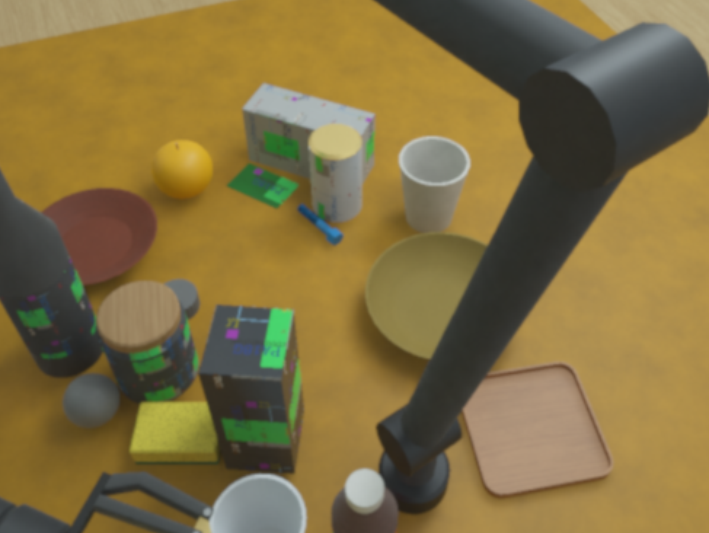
i need the depth for the bolt at <321, 224>
A rough figure will do.
Approximately 983 mm.

How far from the bolt at <321, 224> is the cup at <261, 524>? A rough figure will do.
Approximately 383 mm.

What's the range from the camera to the cup at <261, 524>? A rough figure will do.
Maybe 749 mm.

How far back from the lens is the point at <414, 498>? A rough figure will do.
737 mm from the camera.

